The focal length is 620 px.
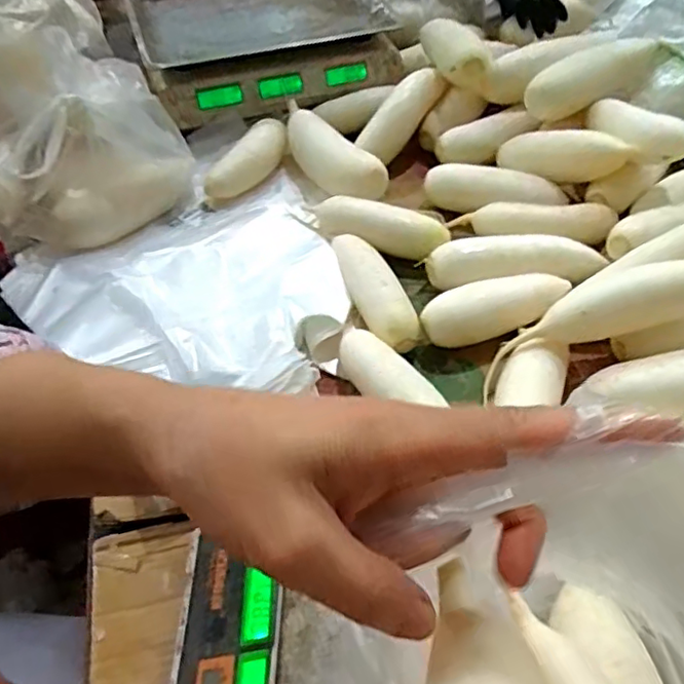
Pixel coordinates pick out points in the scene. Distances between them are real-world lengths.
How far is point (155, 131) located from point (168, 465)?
0.572 metres

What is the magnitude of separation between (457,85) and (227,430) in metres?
0.709

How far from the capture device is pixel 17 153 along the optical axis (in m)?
0.625

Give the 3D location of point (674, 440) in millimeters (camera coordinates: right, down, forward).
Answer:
(90, 27, 168)

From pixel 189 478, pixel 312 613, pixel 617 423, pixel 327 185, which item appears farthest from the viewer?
pixel 327 185

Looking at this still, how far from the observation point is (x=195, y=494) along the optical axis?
18.7 centimetres

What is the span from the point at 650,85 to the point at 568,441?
29.83 inches

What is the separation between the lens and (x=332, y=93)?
2.720ft

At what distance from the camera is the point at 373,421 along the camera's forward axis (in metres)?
0.192

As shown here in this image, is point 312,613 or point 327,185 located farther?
point 327,185

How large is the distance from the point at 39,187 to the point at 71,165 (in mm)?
39

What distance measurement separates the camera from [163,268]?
63.5 centimetres

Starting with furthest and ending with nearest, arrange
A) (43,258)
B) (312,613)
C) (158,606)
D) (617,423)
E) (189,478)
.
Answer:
1. (43,258)
2. (158,606)
3. (312,613)
4. (189,478)
5. (617,423)

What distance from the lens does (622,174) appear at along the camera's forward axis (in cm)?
68.0

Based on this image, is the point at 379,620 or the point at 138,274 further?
the point at 138,274

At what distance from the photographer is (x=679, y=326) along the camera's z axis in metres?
0.538

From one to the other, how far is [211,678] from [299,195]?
0.541 m

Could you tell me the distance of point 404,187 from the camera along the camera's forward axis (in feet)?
2.632

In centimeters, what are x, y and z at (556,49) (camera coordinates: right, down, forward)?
(26.6, -36.3, 76.6)

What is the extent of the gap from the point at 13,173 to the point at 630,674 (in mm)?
648

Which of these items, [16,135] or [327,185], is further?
[327,185]

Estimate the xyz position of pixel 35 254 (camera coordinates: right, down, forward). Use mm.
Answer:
(-341, -98, 685)

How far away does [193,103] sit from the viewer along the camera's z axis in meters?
0.785
